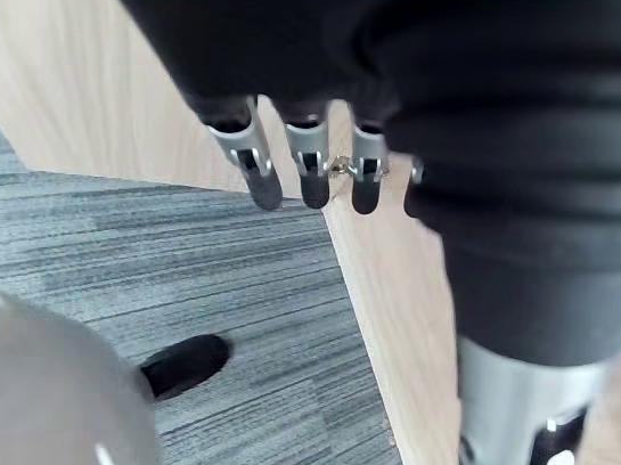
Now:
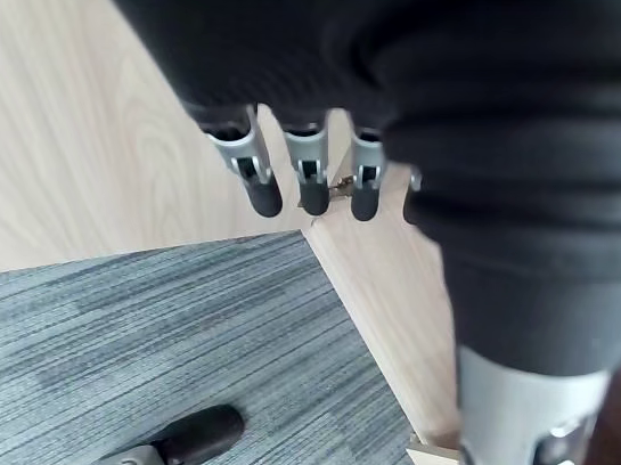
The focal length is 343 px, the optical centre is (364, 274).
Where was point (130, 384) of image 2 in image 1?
[129, 307]
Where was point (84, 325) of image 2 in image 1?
[98, 241]
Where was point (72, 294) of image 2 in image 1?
[93, 210]
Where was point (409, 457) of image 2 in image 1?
[377, 440]
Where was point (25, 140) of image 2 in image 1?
[107, 36]
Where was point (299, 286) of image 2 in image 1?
[306, 256]
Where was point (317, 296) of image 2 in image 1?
[321, 269]
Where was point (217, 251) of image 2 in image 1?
[237, 204]
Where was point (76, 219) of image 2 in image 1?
[123, 131]
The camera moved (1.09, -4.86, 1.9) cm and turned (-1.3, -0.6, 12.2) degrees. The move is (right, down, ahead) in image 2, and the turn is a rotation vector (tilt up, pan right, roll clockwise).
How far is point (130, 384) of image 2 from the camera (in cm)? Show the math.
Match in image 1: (129, 307)
Lens distortion: small
Without the rotation = (129, 307) rotated by (1.3, 0.6, -12.2) degrees = (146, 347)
Shift in y = 347 - 384 = -37 px
Pixels from centre = 347 - 274 = 73 px
Depth = (focal length * move down - pixels from centre * move ahead) / shift = (343 * (-4.86) - 73 * 1.9) / (-37) = (-1666.98 - 138.7) / (-37) = -1805.68 / (-37) = 48.8 cm
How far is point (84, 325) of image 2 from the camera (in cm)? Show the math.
Match in image 1: (98, 241)
Lens distortion: small
Without the rotation = (98, 241) rotated by (1.3, 0.6, -12.2) degrees = (102, 290)
Shift in y = 290 - 325 = -35 px
Pixels from centre = 290 - 274 = 16 px
Depth = (focal length * move down - pixels from centre * move ahead) / shift = (343 * (-4.86) - 16 * 1.9) / (-35) = (-1666.98 - 30.4) / (-35) = -1697.38 / (-35) = 48.5 cm
